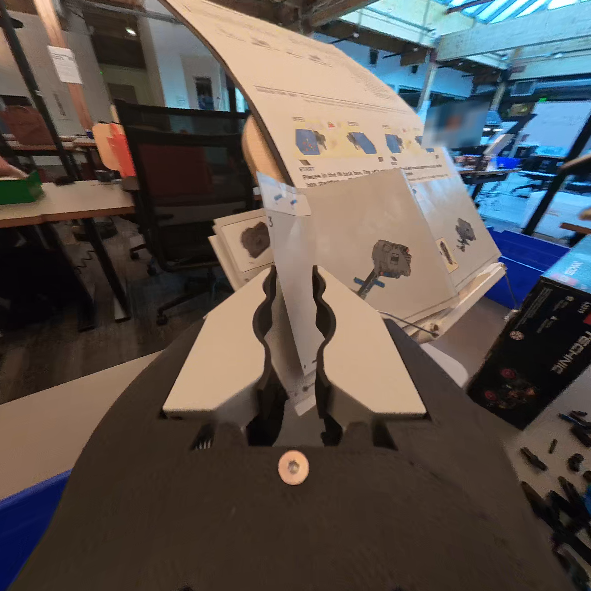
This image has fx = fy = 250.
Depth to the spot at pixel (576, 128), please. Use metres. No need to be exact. ~3.90 metres
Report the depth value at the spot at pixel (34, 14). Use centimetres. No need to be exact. ~384 centimetres
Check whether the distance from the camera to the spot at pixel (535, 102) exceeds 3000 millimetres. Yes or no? Yes
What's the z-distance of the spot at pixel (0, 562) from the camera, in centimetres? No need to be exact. ~17 centimetres
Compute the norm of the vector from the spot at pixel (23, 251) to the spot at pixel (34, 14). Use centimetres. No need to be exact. ~546 centimetres
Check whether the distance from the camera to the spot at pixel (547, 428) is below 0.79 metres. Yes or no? Yes
